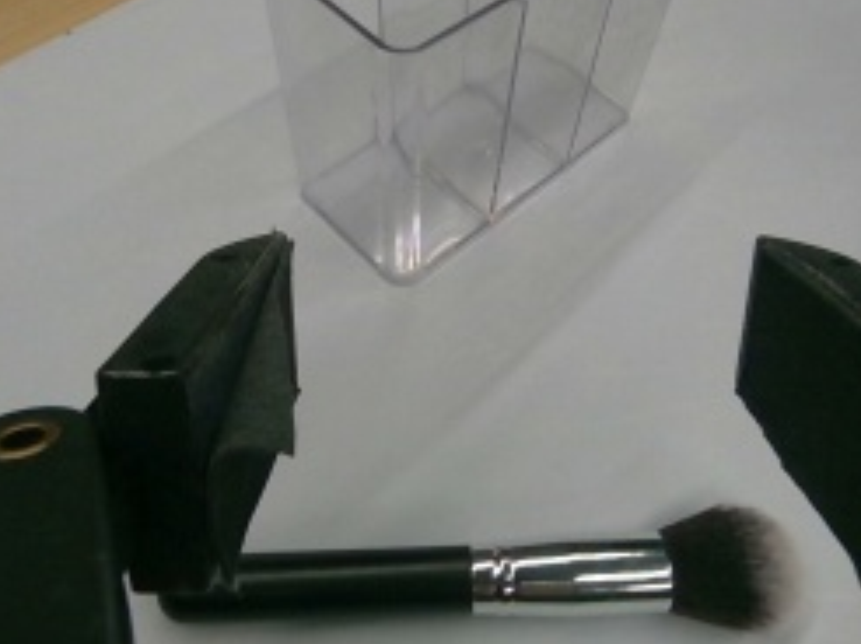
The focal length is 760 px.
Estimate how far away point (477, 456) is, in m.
0.225
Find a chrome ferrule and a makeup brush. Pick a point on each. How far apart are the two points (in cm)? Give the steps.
Chrome ferrule: at (596, 575), depth: about 19.1 cm
Makeup brush: at (705, 575), depth: about 19.1 cm
Offset across the image: about 2.7 cm
Depth offset = 19.1 - 19.1 = 0.0 cm
Straight-line distance = sqrt(offset across the image^2 + depth offset^2) = sqrt(2.7^2 + 0.0^2) = 2.7 cm
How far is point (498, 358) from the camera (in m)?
0.244
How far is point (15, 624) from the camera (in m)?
0.049
